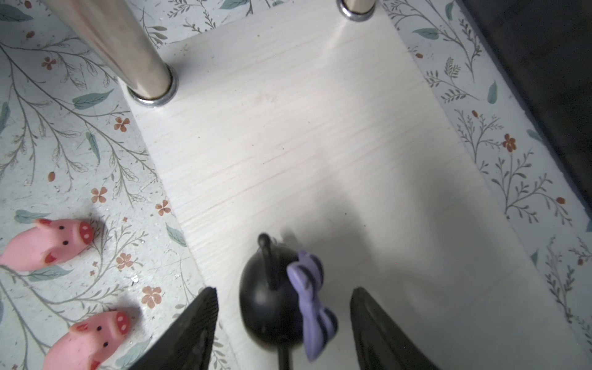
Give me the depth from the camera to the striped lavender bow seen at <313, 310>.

7.1 centimetres

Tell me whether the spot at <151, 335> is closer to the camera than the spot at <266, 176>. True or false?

False

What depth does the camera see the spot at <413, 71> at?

15.7 centimetres

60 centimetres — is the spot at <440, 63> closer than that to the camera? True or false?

True

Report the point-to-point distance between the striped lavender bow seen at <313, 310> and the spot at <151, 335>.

17.0 centimetres

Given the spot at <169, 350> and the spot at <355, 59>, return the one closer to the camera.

The spot at <169, 350>

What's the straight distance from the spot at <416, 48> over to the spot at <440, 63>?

3.2 centimetres

